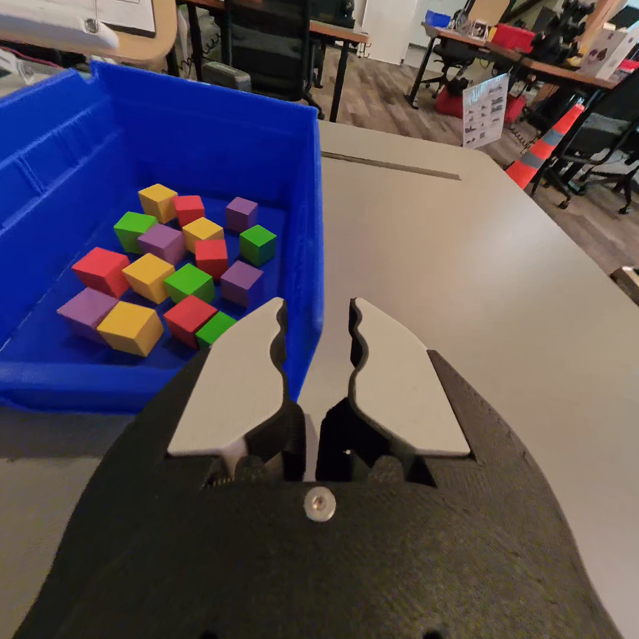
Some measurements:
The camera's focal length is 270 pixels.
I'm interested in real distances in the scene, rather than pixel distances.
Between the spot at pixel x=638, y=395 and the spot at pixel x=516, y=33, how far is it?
3.058 meters

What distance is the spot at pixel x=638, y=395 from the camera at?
0.255 meters

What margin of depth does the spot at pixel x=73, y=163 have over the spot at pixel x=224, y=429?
0.162 meters

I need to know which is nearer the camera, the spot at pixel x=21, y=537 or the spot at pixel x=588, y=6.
the spot at pixel x=21, y=537

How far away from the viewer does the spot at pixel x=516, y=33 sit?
2.008 meters

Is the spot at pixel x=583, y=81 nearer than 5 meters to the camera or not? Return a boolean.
true

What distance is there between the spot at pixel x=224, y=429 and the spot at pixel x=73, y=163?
0.294 meters

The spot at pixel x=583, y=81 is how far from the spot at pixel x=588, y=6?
0.397 meters

